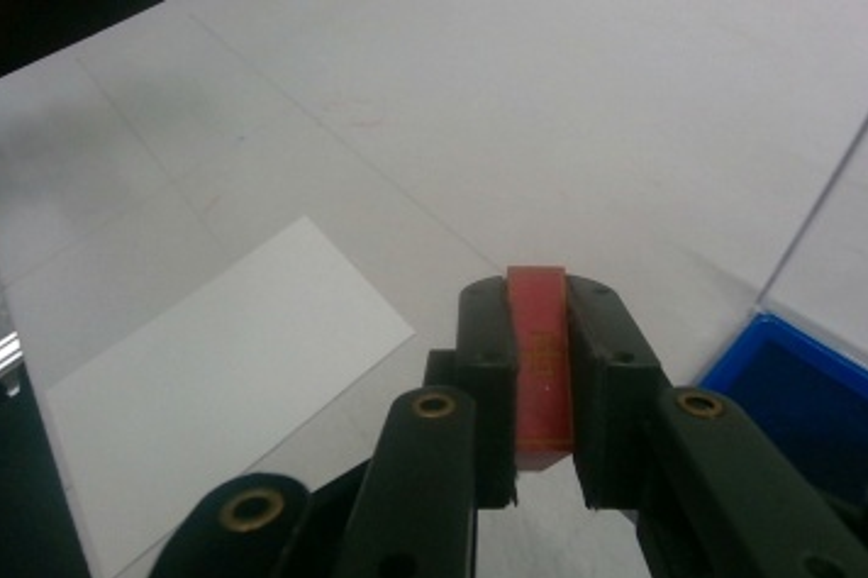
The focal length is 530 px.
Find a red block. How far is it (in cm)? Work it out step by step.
Position in the image: (540, 359)
Endpoints: (536, 265), (544, 468)
Size in the image = sqrt((544 - 536)^2 + (468 - 265)^2) = 203 px
Actual size ≈ 3.9 cm
Depth = focal length * actual size / size in the image = 530 * 3.9 / 203 = 10.2 cm
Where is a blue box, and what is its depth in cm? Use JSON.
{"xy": [866, 423], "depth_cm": 16.9}
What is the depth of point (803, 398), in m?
0.177
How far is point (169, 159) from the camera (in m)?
0.337
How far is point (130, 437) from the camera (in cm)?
22.8
